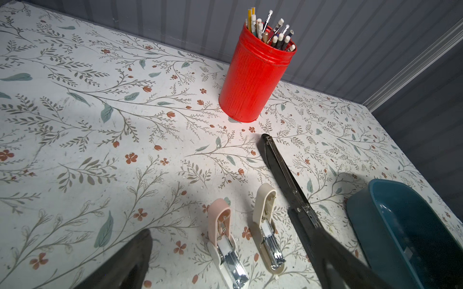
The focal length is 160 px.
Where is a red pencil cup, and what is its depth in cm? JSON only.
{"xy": [259, 64], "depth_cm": 27.2}
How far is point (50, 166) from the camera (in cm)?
19.9
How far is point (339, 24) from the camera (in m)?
0.487
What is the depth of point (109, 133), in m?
0.247
